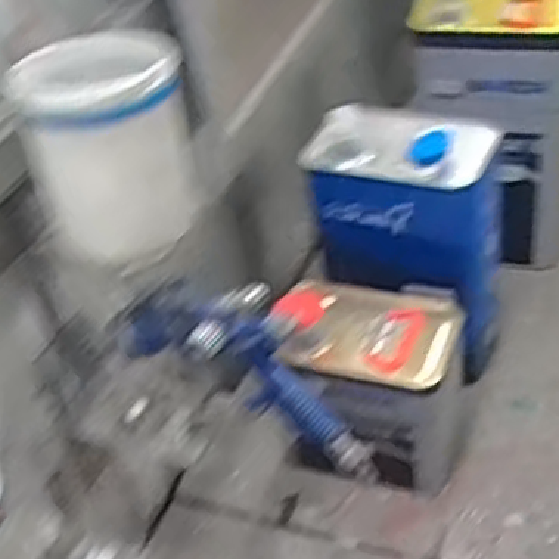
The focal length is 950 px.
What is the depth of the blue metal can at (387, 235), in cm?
97.8
